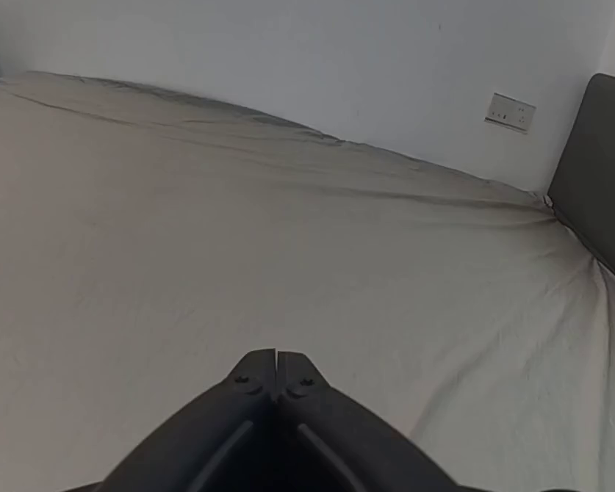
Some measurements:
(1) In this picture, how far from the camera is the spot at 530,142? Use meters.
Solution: Looks like 1.343 m.
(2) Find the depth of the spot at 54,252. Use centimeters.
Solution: The camera is 53.4 cm from the spot at 54,252.
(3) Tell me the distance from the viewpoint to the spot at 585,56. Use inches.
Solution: Depth: 45.9 in.
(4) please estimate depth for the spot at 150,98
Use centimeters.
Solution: I'd estimate 123.4 cm.
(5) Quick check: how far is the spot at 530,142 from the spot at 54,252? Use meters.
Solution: About 1.474 m.
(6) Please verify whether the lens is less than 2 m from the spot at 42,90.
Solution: Yes.
